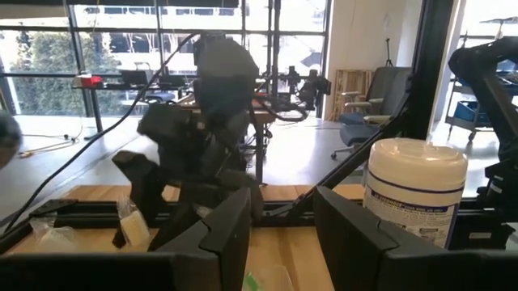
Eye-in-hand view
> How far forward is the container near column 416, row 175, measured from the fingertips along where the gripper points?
0.163 m
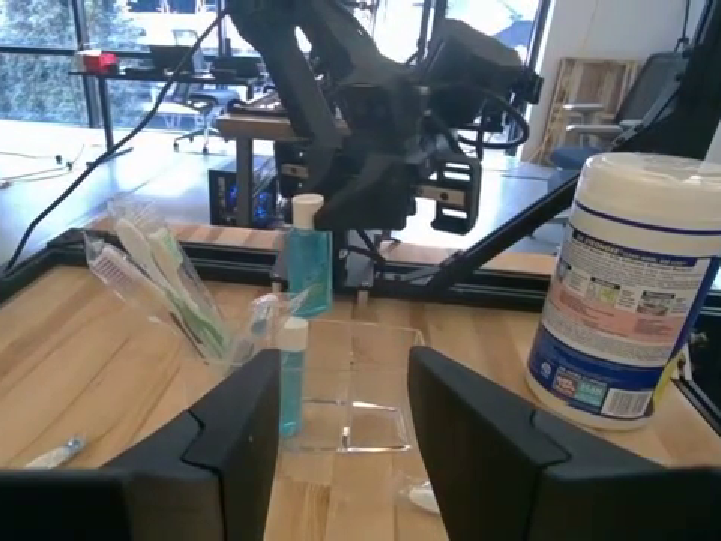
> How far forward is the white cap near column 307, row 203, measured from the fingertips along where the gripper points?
0.252 m
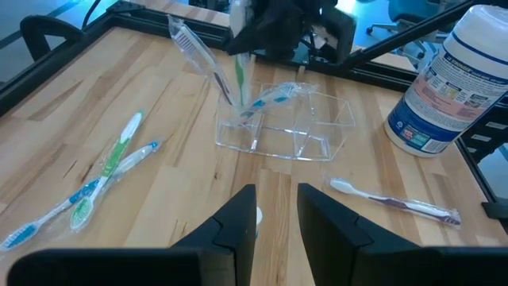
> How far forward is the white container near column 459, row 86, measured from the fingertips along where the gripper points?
0.254 m
